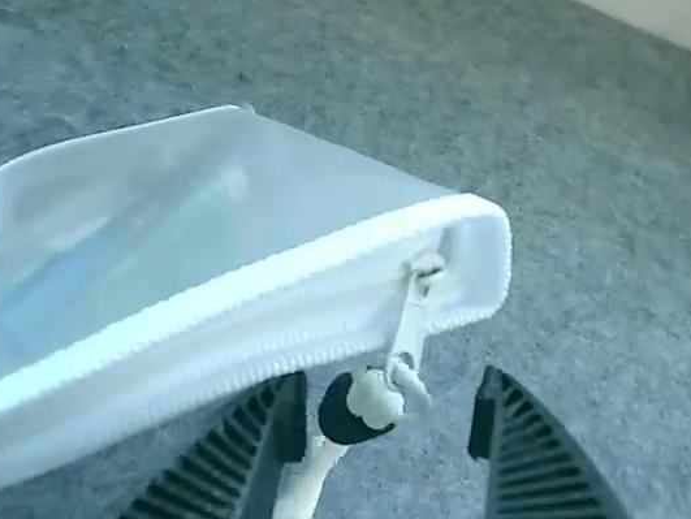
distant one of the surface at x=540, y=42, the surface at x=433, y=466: The surface at x=540, y=42.
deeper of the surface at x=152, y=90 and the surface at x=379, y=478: The surface at x=152, y=90.
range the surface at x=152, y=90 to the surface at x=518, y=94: 0.236 m.
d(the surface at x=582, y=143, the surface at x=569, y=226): 0.076 m.
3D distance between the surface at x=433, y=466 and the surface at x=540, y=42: 0.327 m.
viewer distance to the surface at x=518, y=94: 0.398 m.
